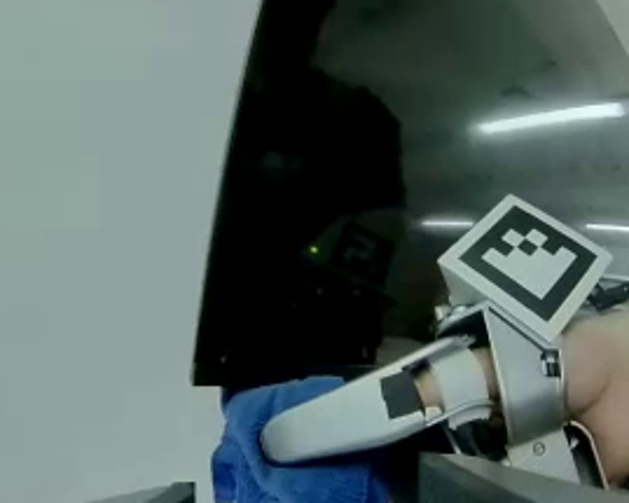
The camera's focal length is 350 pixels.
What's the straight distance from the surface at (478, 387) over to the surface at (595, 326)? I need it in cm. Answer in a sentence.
distance from the surface at (478, 387) to the surface at (595, 326) is roughly 6.6 cm
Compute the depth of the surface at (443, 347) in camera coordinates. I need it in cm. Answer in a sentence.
Looking through the camera, the surface at (443, 347) is about 15.6 cm away.
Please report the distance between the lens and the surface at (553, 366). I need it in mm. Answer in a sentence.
Relative to the camera, the surface at (553, 366) sits at a depth of 134 mm.
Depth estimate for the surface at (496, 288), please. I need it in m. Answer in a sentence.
From the viewpoint of this photo, the surface at (496, 288) is 0.157 m away.
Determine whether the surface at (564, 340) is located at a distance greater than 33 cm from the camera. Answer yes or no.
no
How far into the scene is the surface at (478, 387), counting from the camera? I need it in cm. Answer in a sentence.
Measured from the camera, the surface at (478, 387) is 14.4 cm away.
